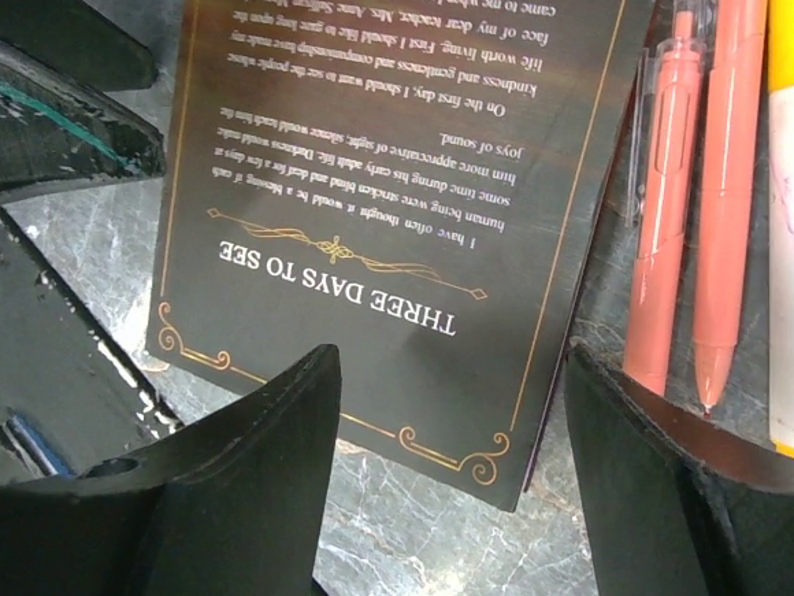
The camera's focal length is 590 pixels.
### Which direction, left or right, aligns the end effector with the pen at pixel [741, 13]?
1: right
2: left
1: right

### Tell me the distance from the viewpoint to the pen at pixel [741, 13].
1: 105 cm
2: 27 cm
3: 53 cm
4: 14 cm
4: 14 cm

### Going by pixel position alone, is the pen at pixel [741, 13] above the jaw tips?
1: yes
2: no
1: yes

